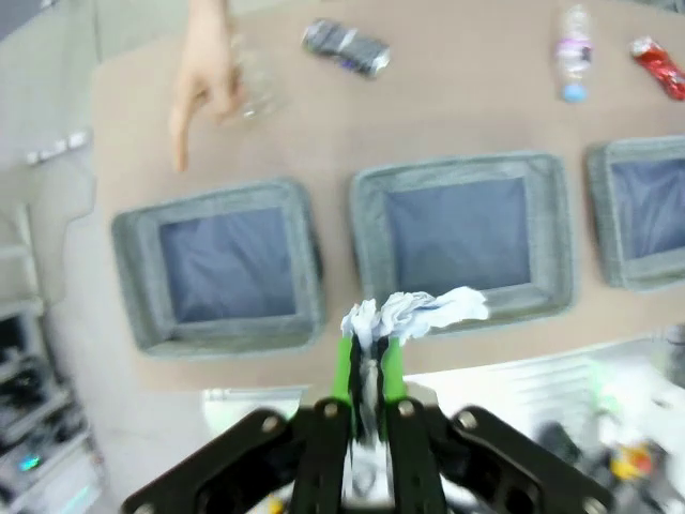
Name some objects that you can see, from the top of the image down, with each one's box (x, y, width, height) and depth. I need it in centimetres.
clear plastic bottle: [555, 4, 37, 99]; 43.5 cm
gray fabric basket: [588, 136, 97, 155]; 49.1 cm
gray fabric basket: [351, 153, 224, 181]; 52.5 cm
gray fabric basket: [112, 180, 212, 178]; 56.3 cm

